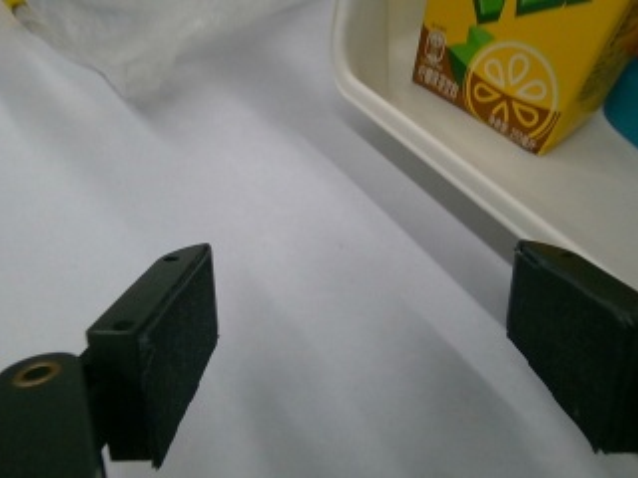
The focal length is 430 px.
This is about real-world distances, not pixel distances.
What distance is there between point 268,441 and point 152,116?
0.447 feet

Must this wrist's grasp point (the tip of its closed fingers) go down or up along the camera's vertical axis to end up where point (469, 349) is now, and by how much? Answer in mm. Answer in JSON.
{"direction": "down", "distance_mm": 22}

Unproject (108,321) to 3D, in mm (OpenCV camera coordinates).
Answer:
(-32, 12, 65)

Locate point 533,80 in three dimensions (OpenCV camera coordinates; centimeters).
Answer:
(7.2, -5.3, 14.4)

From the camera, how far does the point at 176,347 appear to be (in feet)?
0.24

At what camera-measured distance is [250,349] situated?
121 millimetres

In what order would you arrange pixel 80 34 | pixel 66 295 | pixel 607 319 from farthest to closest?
pixel 80 34 → pixel 66 295 → pixel 607 319

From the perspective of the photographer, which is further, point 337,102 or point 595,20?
point 337,102

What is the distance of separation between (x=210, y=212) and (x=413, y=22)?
0.426ft

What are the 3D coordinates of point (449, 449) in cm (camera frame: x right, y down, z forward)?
(3.2, 5.2, 10.5)

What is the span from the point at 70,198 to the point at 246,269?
73mm

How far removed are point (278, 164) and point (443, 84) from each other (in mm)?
75

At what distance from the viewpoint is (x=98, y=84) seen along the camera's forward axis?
0.636 ft

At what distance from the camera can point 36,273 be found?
0.449 feet

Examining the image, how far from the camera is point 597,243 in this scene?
136 millimetres

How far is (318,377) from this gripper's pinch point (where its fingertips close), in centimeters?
3.1

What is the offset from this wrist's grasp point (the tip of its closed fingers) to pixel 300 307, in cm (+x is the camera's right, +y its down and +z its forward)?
(-1.6, 1.2, 1.5)

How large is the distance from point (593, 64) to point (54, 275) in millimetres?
177

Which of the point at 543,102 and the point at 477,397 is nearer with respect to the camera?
the point at 477,397

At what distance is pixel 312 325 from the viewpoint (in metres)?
0.12

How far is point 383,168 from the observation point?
0.16 m

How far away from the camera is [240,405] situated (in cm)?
11.2

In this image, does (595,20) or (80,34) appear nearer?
(595,20)

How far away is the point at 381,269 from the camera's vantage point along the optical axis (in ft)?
0.44

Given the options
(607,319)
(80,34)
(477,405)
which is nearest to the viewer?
(607,319)

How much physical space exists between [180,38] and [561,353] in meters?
0.21

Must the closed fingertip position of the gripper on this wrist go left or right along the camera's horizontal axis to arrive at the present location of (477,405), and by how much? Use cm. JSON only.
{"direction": "right", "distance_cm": 3.0}
